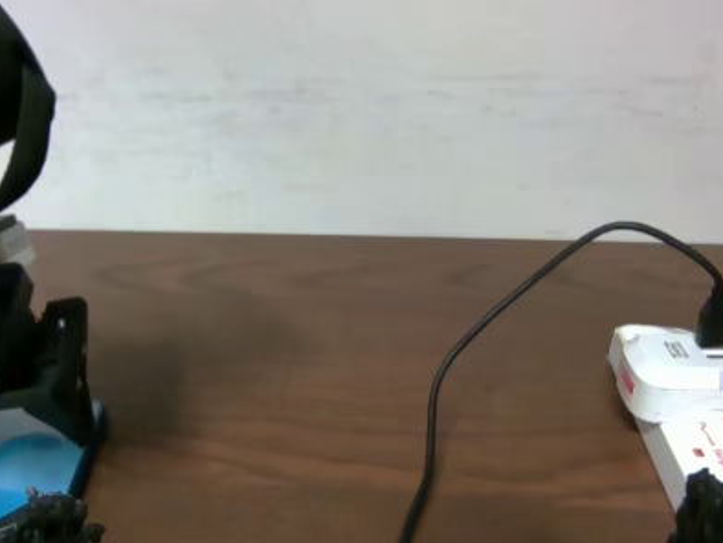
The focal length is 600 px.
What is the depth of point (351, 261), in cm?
57.2
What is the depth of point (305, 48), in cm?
54.4
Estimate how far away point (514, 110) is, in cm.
55.0
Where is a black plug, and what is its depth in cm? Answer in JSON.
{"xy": [718, 314], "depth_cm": 32.4}
